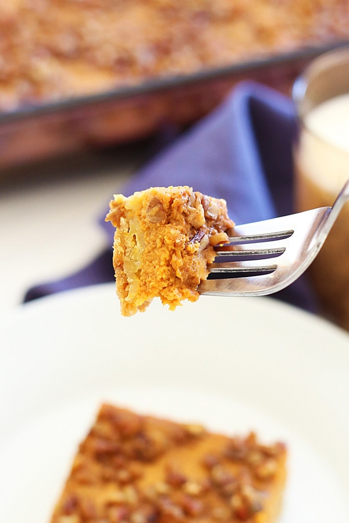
Taking depth into account, the fork tine seen at (238, 286) and the orange pumpkin dessert seen at (164, 244) are 2.6 cm apart.
Looking through the camera, the fork tine seen at (238, 286) is about 28.5 cm away.
The camera sees the point at (130, 14) at a depth of 50.7 cm.
The Euclidean distance from the navy blue cloth napkin seen at (224, 172) to the point at (257, 72) measures 9.8 cm.
The navy blue cloth napkin is at a depth of 41.2 cm.
Looking through the camera, the orange pumpkin dessert seen at (164, 244) is about 27.8 cm away.
In this image, the depth of the point at (257, 72) is roughly 48.8 cm.
